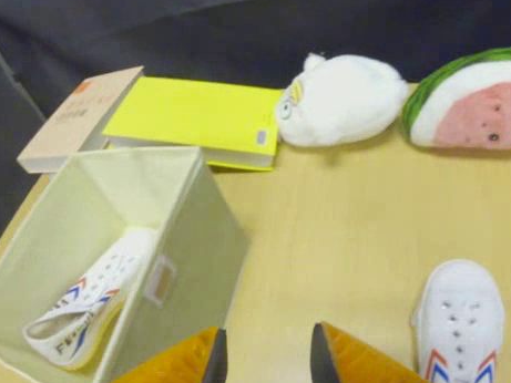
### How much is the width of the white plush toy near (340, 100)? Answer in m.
roughly 0.181 meters

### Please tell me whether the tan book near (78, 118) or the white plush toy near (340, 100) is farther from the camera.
the tan book

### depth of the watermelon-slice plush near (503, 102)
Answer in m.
roughly 0.378 meters

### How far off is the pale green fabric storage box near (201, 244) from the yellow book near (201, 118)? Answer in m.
roughly 0.264 meters

